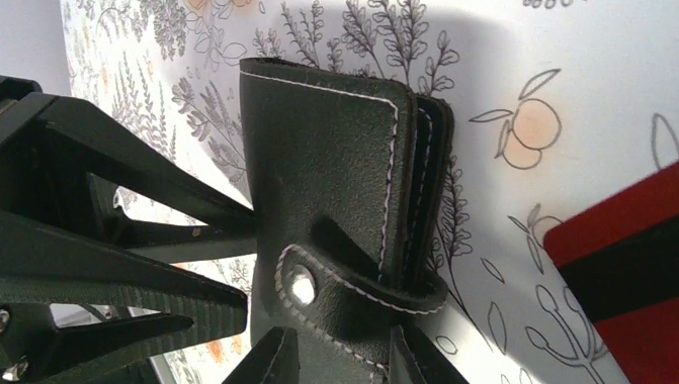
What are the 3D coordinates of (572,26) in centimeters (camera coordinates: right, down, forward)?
(3.8, -2.7, 7.1)

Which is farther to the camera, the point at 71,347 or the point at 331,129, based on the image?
the point at 71,347

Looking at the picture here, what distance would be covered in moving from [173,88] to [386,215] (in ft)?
0.577

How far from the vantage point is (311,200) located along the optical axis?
0.368ft

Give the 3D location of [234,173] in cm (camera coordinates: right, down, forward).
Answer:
(-4.5, -0.8, 18.5)

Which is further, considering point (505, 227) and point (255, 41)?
point (255, 41)

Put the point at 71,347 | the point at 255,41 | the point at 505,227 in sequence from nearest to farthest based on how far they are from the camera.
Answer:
the point at 505,227
the point at 71,347
the point at 255,41

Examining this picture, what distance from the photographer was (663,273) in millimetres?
66

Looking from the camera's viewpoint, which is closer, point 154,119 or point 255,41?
point 255,41

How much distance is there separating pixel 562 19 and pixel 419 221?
0.150 ft

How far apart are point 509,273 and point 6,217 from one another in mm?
119

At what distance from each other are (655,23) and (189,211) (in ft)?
0.448

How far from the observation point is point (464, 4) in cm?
8.5

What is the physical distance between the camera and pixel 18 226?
0.106 meters

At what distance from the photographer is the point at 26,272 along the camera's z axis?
0.331 feet

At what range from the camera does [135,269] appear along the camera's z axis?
0.115 meters

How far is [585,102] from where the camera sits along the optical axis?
0.071 meters

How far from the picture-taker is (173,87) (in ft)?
0.742

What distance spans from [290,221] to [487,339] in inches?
2.32

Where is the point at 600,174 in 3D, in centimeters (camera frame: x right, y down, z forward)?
(4.3, -0.3, 7.1)

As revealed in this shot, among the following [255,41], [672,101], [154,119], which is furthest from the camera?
[154,119]

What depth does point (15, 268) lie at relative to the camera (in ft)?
0.329

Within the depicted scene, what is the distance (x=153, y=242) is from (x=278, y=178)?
7.1 cm
